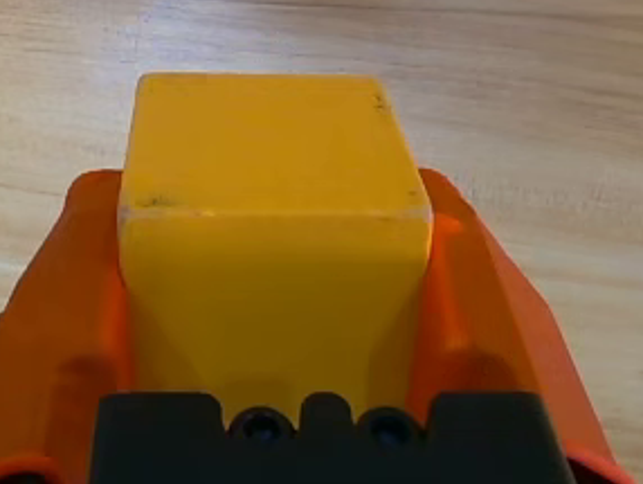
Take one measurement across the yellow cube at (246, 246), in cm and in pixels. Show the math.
Actual size ≈ 4.0 cm
Edge pixels: (120, 246), (428, 246)
Size in the image = 428 − 120 = 308 px
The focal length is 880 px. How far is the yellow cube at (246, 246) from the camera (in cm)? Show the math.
Depth = focal length × actual size / size in the image = 880 × 4.0 / 308 = 11.4 cm
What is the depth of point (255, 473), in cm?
7.4
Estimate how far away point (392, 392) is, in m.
0.12
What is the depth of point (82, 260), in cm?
11.9
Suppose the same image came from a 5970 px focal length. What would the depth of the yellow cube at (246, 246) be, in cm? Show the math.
Depth = focal length × actual size / size in the image = 5970 × 4.0 / 308 = 77.5 cm
